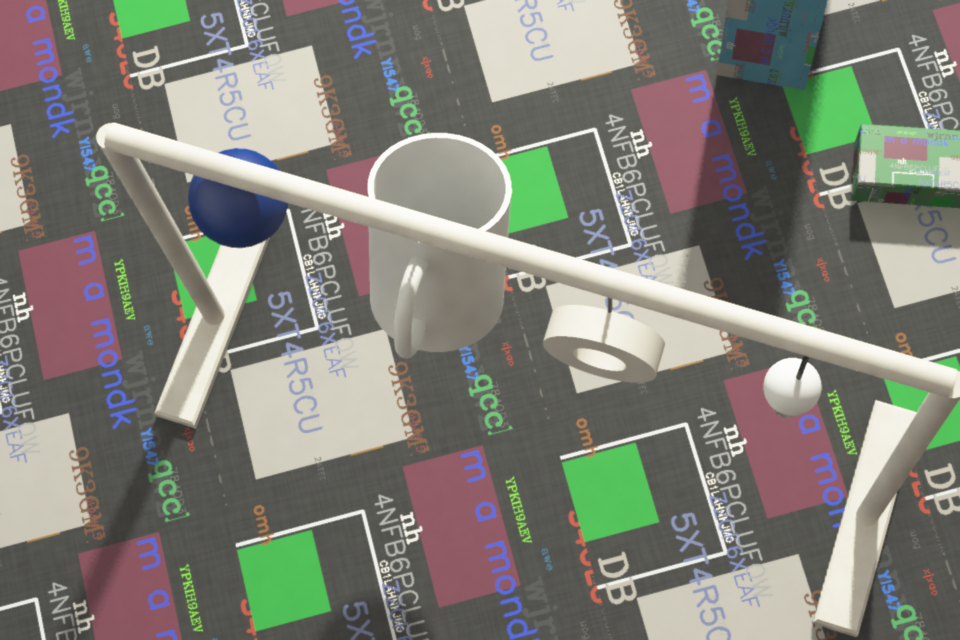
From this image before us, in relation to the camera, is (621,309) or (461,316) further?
(621,309)

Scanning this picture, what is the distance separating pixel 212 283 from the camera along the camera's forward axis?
1.37 metres

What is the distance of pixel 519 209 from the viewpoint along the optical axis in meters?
1.39

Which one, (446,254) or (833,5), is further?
(833,5)

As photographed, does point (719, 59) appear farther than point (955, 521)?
Yes

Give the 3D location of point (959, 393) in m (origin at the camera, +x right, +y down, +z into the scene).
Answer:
(0.248, 0.038, 0.994)

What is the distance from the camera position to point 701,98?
4.625 ft

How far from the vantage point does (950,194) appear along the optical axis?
1.35 meters

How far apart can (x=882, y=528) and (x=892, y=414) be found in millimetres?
80

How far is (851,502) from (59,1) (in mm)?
698

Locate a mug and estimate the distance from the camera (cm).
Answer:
(427, 272), 108.1 cm

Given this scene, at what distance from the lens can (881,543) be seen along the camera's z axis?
1289mm

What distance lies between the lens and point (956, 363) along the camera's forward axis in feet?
4.39

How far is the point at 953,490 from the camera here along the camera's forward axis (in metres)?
1.31

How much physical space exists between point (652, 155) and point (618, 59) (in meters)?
0.08

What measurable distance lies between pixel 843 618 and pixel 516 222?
36.2 centimetres

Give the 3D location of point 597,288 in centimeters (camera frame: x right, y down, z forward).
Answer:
(6.2, -1.7, 101.8)

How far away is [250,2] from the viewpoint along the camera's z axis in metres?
1.45
